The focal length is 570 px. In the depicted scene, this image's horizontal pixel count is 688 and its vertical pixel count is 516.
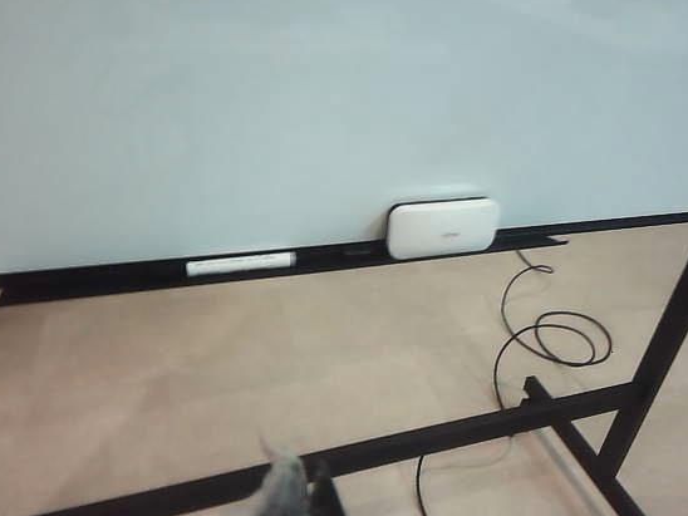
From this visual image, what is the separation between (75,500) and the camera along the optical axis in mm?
1098

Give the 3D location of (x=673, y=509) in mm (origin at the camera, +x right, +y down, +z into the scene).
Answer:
(662, 505, 1130)

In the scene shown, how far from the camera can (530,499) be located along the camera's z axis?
3.745ft

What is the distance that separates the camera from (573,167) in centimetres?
65.8

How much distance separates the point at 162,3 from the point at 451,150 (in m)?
0.306

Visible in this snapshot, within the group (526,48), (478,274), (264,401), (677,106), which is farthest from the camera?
(478,274)

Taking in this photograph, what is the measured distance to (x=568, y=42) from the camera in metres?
0.568

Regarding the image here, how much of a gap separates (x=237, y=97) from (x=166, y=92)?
0.195 feet

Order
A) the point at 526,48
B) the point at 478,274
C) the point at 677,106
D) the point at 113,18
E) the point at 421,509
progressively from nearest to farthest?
the point at 113,18, the point at 526,48, the point at 677,106, the point at 421,509, the point at 478,274

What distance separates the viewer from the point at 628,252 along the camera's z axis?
199.8 centimetres

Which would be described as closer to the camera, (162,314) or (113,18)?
(113,18)

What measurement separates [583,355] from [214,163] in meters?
1.296

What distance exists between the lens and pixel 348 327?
156.9 cm

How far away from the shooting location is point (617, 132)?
25.52 inches

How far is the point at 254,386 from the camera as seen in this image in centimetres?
136.8

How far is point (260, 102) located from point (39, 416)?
1064mm

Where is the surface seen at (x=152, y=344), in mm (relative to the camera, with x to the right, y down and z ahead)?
(-487, 221, 1471)

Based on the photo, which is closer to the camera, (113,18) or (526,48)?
(113,18)

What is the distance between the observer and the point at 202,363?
55.98 inches

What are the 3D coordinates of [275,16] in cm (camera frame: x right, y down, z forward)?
(-5.7, -20.1, 47.8)

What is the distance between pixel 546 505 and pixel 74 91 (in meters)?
1.102

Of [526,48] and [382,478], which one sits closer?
[526,48]

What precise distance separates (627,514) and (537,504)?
0.168 meters
